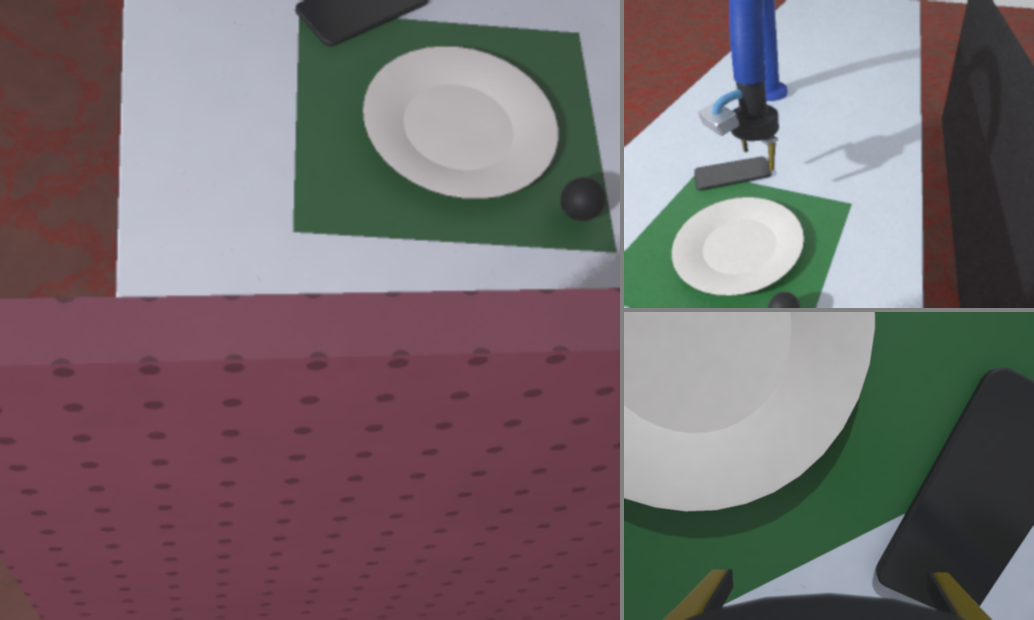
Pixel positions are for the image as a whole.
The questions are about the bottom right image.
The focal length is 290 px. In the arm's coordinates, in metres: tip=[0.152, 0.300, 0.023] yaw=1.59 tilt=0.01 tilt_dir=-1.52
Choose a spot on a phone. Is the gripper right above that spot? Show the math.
Phone: at (971, 496)
Spot straight below the gripper: (832, 506)
Gap right in the picture ≈ 0.080 m
Gap up in the picture ≈ 0.009 m
Picture right, in the arm's axes = (cos(yaw), sin(yaw)) = (cos(1.59), sin(1.59)) = (-0.019, 1.000)
Picture up, in the arm's axes = (-sin(yaw), cos(yaw)) = (-1.000, -0.019)
Move = gap right × picture right + gap up × picture up = 0.080 × (-0.019, 1.000) + 0.009 × (-1.000, -0.019) = (-0.011, 0.080) m
Goal = tip + move = (0.152, 0.300) + (-0.011, 0.080) = (0.141, 0.380) m
Distance to move = √((-0.011)² + 0.080²) = 0.081 m
Lined up (within 0.02 m)? 0.081 ≥ 0.02, so no
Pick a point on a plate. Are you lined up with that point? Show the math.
Plate: at (735, 401)
Spot straight below the gripper: (832, 506)
Gap right in the picture ≈ -0.055 m
Gap up in the picture ≈ 0.062 m
Picture right, in the arm's axes = (cos(yaw), sin(yaw)) = (cos(1.59), sin(1.59)) = (-0.019, 1.000)
Picture up, in the arm's axes = (-sin(yaw), cos(yaw)) = (-1.000, -0.019)
Move = gap right × picture right + gap up × picture up = -0.055 × (-0.019, 1.000) + 0.062 × (-1.000, -0.019) = (-0.061, -0.056) m
Goal = tip + move = (0.152, 0.300) + (-0.061, -0.056) = (0.091, 0.244) m
Distance to move = √((-0.061)² + (-0.056)²) = 0.083 m
Lined up (within 0.02 m)? 0.083 ≥ 0.02, so no
